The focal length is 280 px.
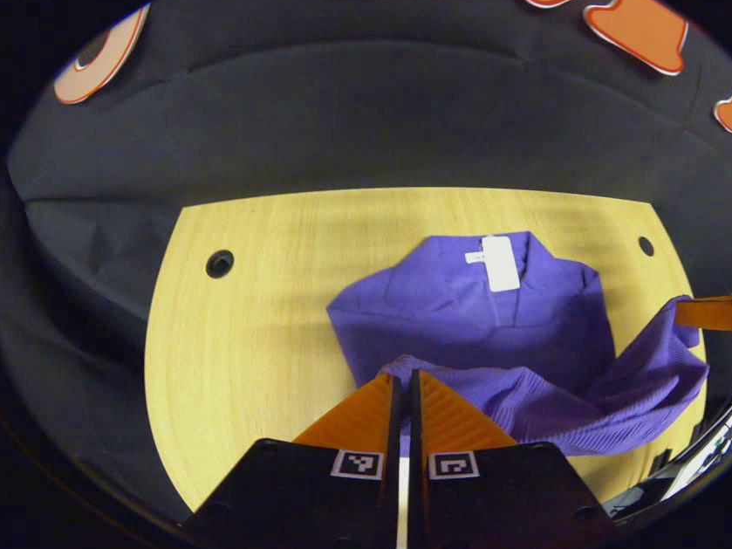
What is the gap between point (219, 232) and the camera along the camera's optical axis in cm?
49.0

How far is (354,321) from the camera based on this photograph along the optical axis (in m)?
0.383

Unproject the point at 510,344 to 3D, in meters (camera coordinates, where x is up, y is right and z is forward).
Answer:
(-0.113, 0.198, 0.340)

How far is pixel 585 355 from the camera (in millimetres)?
310

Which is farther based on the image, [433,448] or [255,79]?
[255,79]

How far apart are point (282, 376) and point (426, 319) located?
225 mm

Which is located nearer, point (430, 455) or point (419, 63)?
point (430, 455)

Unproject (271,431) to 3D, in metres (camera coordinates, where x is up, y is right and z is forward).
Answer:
(-0.249, -0.141, 0.320)

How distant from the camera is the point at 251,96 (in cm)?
24.8

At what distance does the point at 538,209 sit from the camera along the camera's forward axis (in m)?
0.456

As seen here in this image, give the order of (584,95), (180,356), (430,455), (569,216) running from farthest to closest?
(569,216), (180,356), (584,95), (430,455)

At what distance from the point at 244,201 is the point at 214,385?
395mm

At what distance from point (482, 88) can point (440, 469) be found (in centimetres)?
36.3

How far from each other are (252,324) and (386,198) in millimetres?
337

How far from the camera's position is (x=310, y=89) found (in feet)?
0.807

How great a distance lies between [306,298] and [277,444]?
0.349 metres

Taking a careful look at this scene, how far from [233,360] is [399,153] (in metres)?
0.431

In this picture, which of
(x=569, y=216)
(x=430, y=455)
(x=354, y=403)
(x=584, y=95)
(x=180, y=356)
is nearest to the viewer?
(x=430, y=455)

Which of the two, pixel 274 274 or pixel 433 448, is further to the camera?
pixel 274 274

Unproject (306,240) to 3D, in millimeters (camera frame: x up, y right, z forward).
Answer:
(65, -102, 466)

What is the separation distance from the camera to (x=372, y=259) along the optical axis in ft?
1.438

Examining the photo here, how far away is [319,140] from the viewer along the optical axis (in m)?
0.341

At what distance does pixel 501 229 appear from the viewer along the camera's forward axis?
444mm
